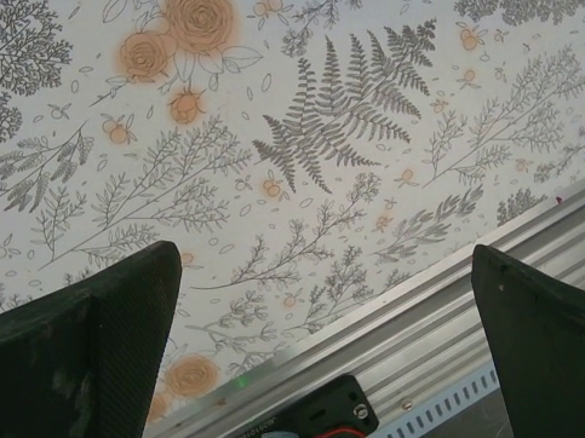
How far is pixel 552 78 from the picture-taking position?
368 mm

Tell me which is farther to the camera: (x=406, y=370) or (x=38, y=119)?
(x=406, y=370)

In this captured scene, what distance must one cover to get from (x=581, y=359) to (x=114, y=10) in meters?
0.29

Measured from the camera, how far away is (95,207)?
1.045 ft

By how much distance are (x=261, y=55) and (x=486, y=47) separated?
17.3 centimetres

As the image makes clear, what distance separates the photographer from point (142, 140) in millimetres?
310

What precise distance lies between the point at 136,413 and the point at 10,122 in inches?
9.38

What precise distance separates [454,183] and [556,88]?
0.12m

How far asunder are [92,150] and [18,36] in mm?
75

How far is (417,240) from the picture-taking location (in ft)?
1.29

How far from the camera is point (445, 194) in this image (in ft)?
1.25

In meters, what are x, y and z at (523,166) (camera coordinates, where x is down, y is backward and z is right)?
(-0.045, -0.392, 0.198)

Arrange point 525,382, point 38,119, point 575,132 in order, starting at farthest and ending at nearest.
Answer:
point 575,132 → point 38,119 → point 525,382

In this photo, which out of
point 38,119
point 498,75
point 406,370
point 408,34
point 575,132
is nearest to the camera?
point 38,119

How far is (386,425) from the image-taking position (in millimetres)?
461

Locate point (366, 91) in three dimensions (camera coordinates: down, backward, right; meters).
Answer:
(-0.092, -0.334, 0.053)

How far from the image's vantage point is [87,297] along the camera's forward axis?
0.322 feet

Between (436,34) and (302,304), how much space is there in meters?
0.23

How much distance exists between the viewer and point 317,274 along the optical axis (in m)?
0.38

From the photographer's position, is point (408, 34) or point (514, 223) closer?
point (408, 34)

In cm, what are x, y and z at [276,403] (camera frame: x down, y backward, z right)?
(15.9, -41.9, -1.3)

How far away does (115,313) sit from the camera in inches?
4.09

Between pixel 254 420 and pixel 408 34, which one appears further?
pixel 254 420
